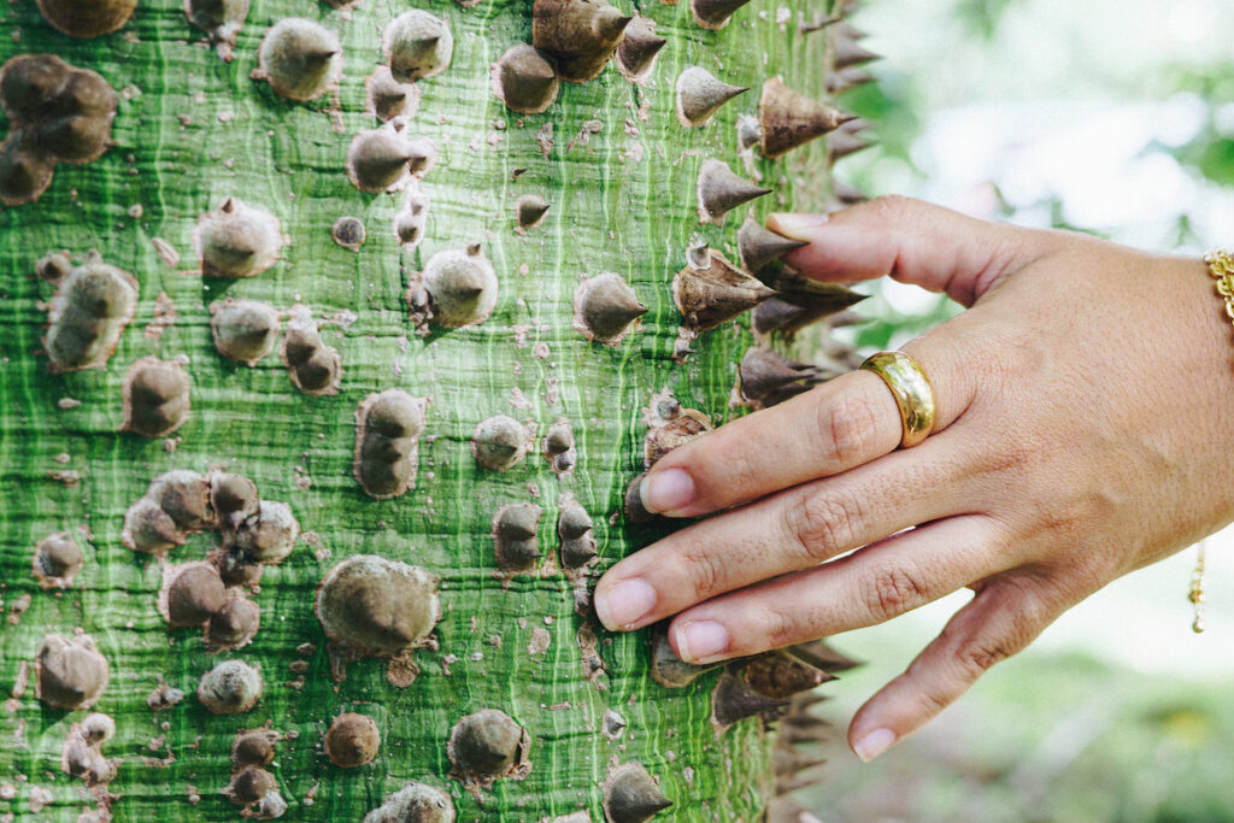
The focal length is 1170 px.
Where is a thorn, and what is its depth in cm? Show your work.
Location: (716, 294)
Edges: (673, 300), (774, 292)
Size in pixels = √((774 − 673)² + (300 − 292)²) = 101 px
Physical size ≈ 2.2 cm
Depth = focal length × physical size / size in pixels = 1170 × 2.2 / 101 = 25.5 cm
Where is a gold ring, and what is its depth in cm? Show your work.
Location: (906, 394)
Edges: (887, 352), (926, 438)
Size in pixels = √((926 − 887)² + (438 − 352)²) = 94 px
Physical size ≈ 2.0 cm
Depth = focal length × physical size / size in pixels = 1170 × 2.0 / 94 = 24.9 cm
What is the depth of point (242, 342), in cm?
21.5
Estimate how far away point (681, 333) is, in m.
0.25
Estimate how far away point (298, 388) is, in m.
0.22
